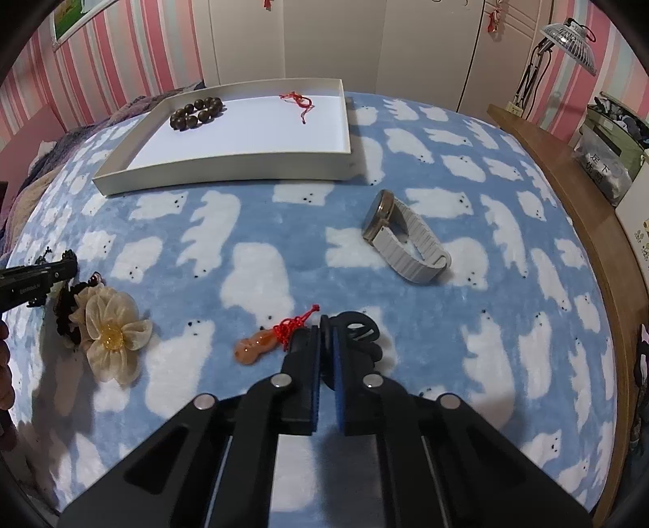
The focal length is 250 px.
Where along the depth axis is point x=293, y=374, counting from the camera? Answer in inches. ~3.1 in
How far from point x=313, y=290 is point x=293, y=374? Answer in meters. ~0.103 m
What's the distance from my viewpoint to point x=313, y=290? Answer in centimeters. ~17.9 cm
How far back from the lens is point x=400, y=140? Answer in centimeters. ~28.4 cm
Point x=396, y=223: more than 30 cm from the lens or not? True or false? false
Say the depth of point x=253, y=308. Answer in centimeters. ~17.0 cm
